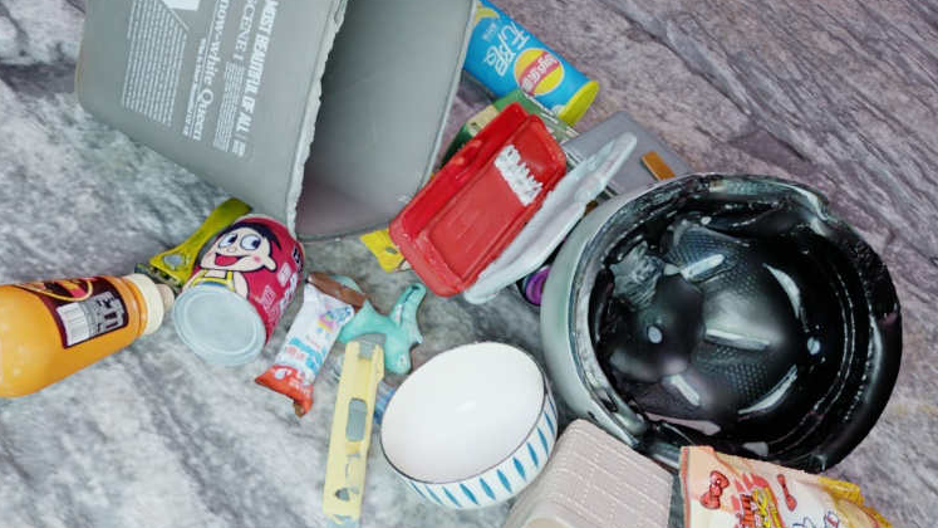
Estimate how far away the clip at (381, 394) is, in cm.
80.0
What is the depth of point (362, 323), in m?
0.82
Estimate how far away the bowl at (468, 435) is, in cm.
75.9
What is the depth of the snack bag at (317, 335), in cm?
78.7
